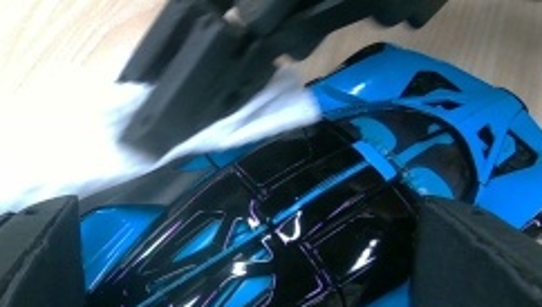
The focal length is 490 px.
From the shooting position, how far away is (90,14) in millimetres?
181

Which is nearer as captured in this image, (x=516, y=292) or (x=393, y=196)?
(x=516, y=292)

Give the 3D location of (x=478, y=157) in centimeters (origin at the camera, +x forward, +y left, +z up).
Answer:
(13.1, -5.2, -0.2)

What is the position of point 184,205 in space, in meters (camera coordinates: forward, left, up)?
(0.106, 0.019, -0.011)

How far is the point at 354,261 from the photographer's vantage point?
10.2 cm

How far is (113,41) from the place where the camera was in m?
0.174

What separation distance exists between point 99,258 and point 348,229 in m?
0.051

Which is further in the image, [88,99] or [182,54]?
[88,99]

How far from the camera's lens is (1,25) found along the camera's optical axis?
17.4 cm

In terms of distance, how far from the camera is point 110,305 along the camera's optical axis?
0.084m

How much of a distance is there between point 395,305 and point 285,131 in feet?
0.142

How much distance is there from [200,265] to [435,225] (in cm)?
4.5

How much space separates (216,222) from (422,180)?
50mm

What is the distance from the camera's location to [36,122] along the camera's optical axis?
151 mm

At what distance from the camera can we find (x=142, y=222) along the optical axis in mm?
96

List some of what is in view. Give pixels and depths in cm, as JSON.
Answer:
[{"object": "blue toy car", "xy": [310, 231], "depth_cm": 10.2}]

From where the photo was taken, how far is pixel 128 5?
186mm

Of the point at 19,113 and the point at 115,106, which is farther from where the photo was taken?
the point at 19,113
